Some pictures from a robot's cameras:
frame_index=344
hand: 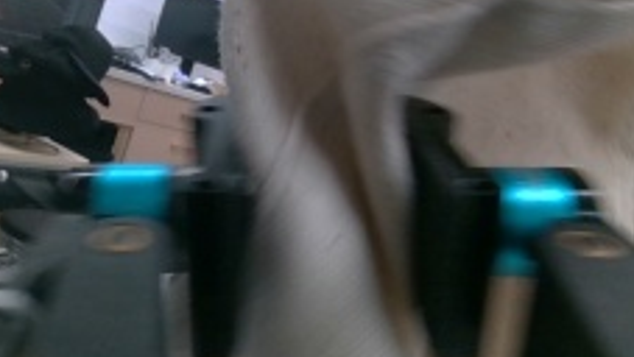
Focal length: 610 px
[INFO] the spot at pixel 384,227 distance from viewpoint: 9.6 cm
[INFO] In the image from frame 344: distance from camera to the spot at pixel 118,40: 300.6 cm
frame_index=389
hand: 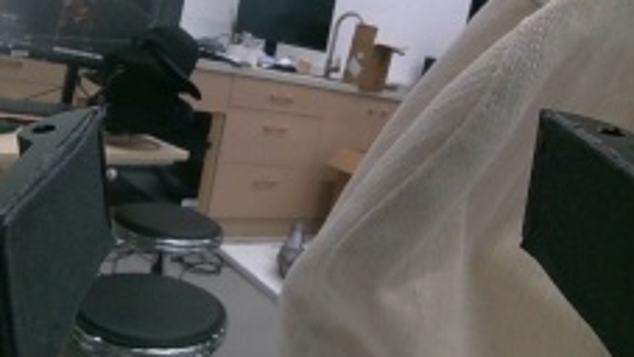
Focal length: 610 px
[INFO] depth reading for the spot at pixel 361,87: 322.8 cm
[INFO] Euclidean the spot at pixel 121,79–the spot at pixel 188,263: 125.6 cm
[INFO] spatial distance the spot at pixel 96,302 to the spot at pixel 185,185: 166.7 cm
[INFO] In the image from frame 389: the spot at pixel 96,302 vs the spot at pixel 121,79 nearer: the spot at pixel 96,302
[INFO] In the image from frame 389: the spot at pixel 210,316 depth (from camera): 119.5 cm
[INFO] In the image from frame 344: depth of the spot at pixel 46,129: 138.2 cm
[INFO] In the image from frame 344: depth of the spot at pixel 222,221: 8.6 cm
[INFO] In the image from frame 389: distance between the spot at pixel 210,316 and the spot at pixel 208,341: 8.2 cm
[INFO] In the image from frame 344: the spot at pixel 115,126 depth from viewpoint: 252.3 cm
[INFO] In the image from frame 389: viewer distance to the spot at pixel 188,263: 254.9 cm
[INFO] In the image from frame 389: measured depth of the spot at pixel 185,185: 277.4 cm
